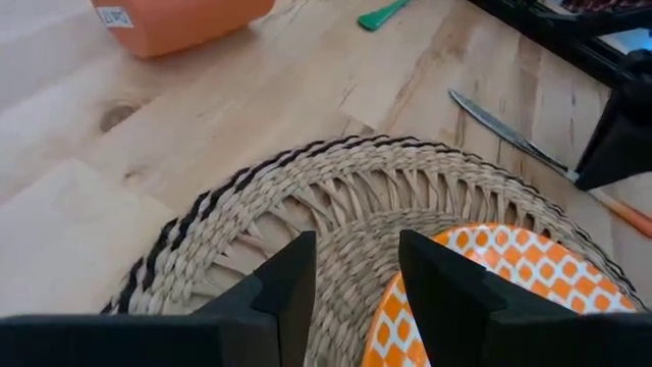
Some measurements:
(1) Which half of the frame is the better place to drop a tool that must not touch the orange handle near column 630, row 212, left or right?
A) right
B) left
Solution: B
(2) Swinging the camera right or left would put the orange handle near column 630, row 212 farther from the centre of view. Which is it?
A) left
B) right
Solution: A
